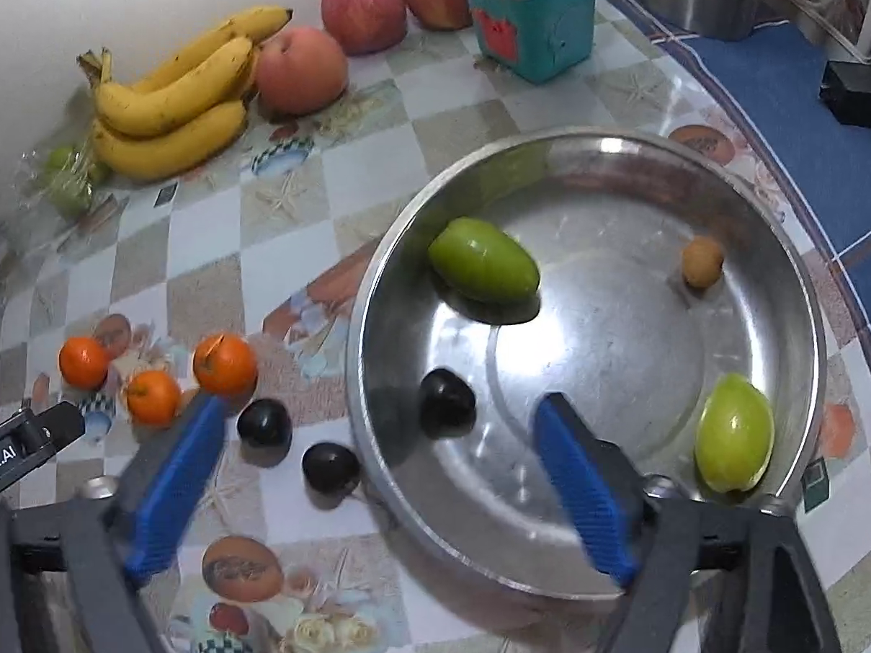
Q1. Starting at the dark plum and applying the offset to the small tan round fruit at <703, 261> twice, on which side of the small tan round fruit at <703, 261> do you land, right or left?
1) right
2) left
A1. 1

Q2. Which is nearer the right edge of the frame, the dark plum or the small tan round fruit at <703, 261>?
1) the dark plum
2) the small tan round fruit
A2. 2

